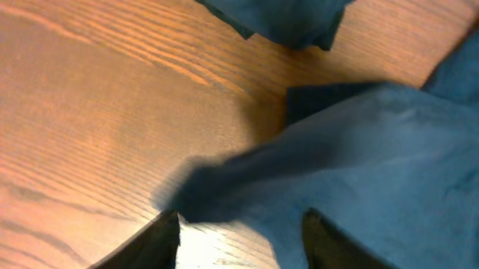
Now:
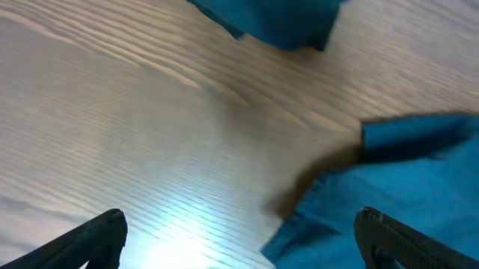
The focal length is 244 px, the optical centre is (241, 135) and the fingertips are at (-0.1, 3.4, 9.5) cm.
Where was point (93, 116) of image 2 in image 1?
[107, 111]
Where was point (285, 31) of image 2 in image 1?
[294, 31]
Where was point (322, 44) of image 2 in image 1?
[327, 44]
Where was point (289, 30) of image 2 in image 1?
[297, 29]
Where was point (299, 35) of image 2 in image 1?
[307, 35]
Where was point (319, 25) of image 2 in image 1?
[326, 25]
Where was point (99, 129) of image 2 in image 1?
[112, 124]
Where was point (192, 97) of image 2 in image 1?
[201, 94]
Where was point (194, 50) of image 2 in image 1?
[204, 49]
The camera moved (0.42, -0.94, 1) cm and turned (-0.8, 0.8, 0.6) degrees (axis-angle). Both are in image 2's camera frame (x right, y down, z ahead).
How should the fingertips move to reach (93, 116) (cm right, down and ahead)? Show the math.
Match in image 1: (107, 111)
Lens distortion: small
With the camera's turn undone = (107, 111) rotated by (0.8, -0.8, -0.6) degrees = (102, 109)
Parallax in x = 102 - 93 = 9 px, too small to triangulate
Depth ≈ 28.3 cm
Right of the camera = (x - centre x) * depth / focal length = (93 - 241) * 28.3 / 244 = -17.2 cm
Down from the camera = (y - centre y) * depth / focal length = (116 - 135) * 28.3 / 244 = -2.2 cm
From the fingertips = (right, down, depth) - fingertips = (-17.2, -2.2, 28.3) - (-0.1, 3.4, 9.5) = (-17.1, -5.6, 18.8) cm
Between the fingers? no
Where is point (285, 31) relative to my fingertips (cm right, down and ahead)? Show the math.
Match in image 1: (294, 31)
Lens distortion: small
With the camera's turn undone = (294, 31) rotated by (0.8, -0.8, -0.6) degrees = (290, 27)
Parallax in x = 290 - 285 = 5 px, too small to triangulate
Depth ≈ 22.8 cm
Right of the camera = (x - centre x) * depth / focal length = (285 - 241) * 22.8 / 244 = 4.1 cm
Down from the camera = (y - centre y) * depth / focal length = (31 - 135) * 22.8 / 244 = -9.7 cm
From the fingertips = (right, down, depth) - fingertips = (4.1, -9.7, 22.8) - (-0.1, 3.4, 9.5) = (4.2, -13.1, 13.3) cm
Between the fingers? no
